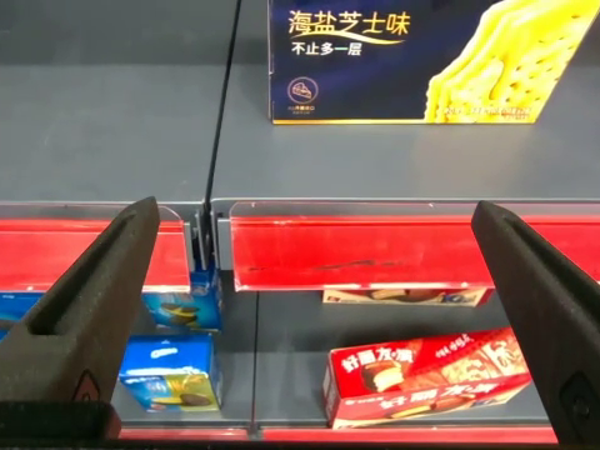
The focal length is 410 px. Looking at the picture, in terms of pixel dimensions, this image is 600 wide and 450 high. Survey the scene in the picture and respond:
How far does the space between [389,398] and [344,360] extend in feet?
0.21

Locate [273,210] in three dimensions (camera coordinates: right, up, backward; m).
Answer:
(-0.014, 0.007, -0.210)

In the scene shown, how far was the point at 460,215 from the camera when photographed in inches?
8.43

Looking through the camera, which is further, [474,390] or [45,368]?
[474,390]

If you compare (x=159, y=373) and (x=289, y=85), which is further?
(x=159, y=373)

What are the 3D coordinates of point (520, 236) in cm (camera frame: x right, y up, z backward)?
(5.7, -0.3, -10.6)

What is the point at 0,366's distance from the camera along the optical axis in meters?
0.07

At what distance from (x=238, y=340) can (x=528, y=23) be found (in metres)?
0.53

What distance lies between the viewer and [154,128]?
0.816 ft

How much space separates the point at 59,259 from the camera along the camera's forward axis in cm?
21.1

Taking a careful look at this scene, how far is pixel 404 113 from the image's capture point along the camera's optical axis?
250 mm

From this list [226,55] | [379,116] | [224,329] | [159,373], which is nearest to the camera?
[379,116]

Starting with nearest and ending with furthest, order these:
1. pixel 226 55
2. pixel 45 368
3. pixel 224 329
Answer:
pixel 45 368, pixel 226 55, pixel 224 329

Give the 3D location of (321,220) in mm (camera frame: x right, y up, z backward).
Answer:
(11, 2, -208)

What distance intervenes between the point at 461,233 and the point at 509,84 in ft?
0.32

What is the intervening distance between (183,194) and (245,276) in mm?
56

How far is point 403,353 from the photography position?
1.599 feet

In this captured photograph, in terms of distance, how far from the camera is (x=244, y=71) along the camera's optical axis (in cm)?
28.6

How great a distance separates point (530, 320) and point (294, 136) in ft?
0.58

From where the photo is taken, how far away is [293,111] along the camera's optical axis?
0.25 metres

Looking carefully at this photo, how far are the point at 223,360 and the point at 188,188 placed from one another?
429mm

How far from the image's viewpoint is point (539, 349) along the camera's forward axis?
92 millimetres

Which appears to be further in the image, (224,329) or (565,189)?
(224,329)
